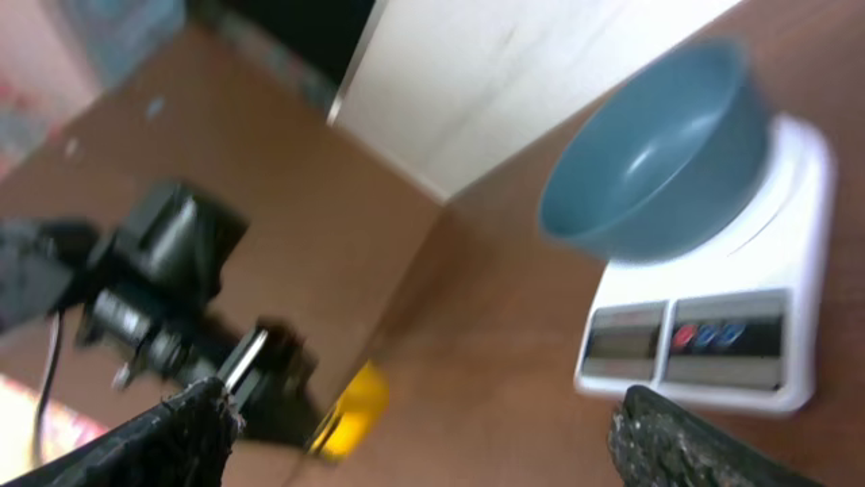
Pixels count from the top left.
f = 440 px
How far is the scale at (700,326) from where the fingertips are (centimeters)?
23.8 centimeters
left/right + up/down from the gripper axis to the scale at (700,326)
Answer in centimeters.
right by 16.5 centimeters, then down by 8.6 centimeters
